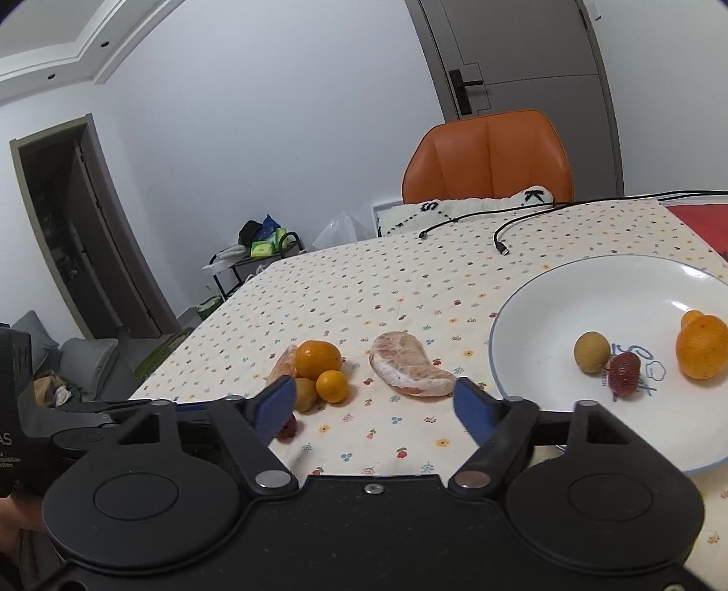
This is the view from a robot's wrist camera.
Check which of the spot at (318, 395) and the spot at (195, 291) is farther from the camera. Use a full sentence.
Of the spot at (318, 395) and the spot at (195, 291), the one farther from the camera is the spot at (195, 291).
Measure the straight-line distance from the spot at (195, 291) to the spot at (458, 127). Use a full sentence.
The segment joining the spot at (195, 291) and the spot at (458, 127) has a length of 7.9 ft.
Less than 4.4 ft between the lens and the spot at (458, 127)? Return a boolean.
true
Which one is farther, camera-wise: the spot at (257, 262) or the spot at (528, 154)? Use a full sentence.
Comparing how far the spot at (257, 262) and the spot at (528, 154) are from the camera, the farther is the spot at (257, 262).
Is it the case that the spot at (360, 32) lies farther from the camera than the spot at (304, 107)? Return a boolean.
false
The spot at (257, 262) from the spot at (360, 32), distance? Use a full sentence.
Measured point to point, the spot at (257, 262) and the spot at (360, 32) are 4.7 ft apart.
